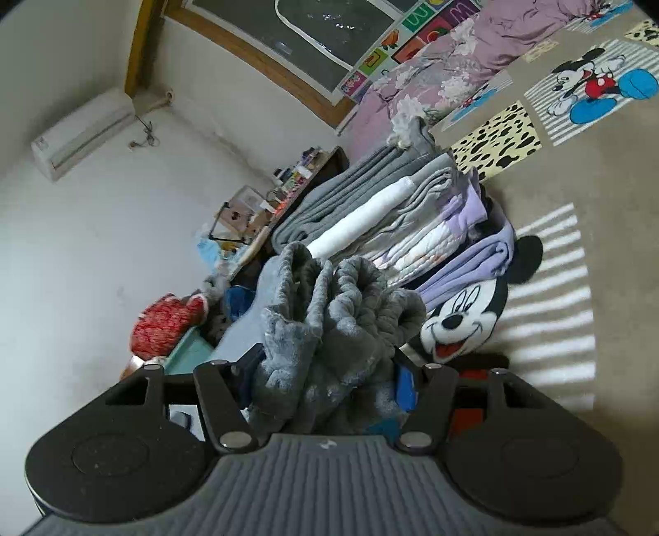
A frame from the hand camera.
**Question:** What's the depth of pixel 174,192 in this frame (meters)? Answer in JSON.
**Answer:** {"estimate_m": 1.75}

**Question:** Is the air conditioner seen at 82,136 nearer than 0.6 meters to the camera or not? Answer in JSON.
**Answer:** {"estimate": false}

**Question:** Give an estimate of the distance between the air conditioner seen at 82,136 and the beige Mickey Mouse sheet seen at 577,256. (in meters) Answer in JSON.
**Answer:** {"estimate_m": 2.32}

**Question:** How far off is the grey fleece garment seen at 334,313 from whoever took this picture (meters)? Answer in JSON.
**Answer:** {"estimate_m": 0.12}

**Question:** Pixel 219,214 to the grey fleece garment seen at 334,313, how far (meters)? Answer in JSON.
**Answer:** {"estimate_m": 1.74}

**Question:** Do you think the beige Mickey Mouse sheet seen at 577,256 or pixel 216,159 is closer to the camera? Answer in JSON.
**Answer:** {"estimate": "beige Mickey Mouse sheet seen at 577,256"}

